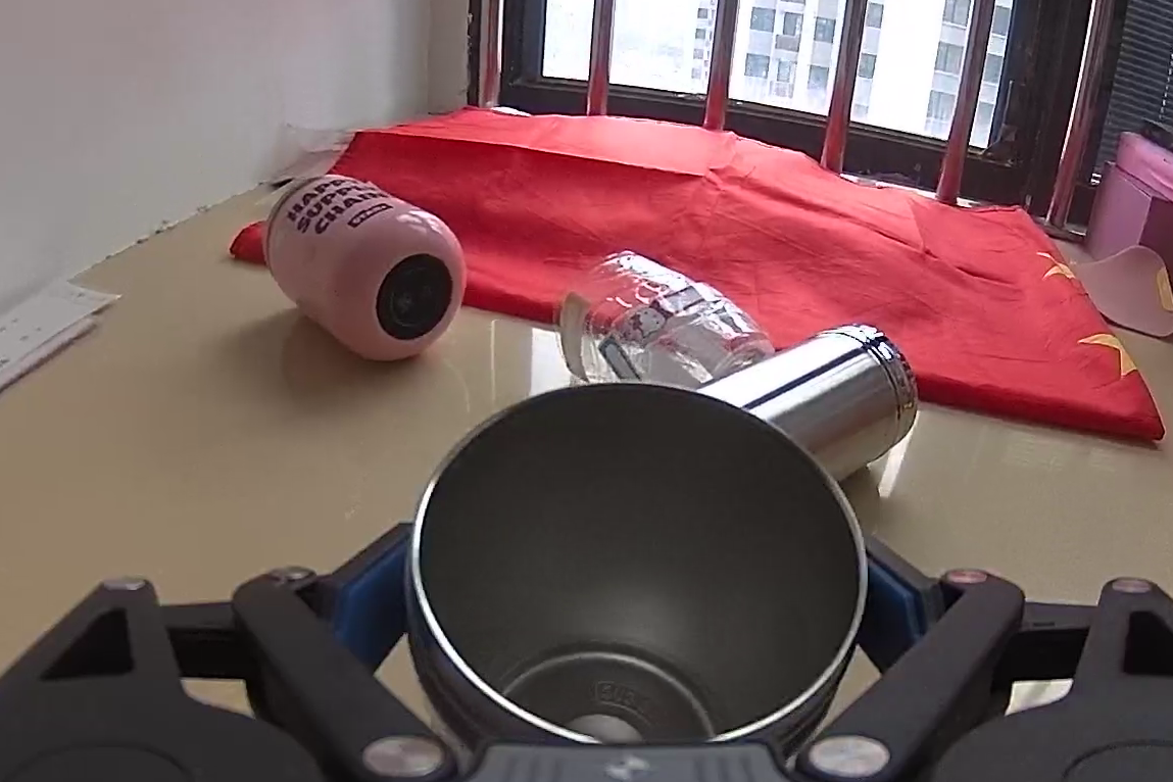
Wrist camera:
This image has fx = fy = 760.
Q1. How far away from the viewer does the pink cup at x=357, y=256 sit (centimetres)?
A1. 34.1

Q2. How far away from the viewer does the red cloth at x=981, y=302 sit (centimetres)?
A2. 51.1

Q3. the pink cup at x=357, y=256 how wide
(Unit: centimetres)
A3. 7.3

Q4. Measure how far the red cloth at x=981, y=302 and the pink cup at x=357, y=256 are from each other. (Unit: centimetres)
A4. 42.0

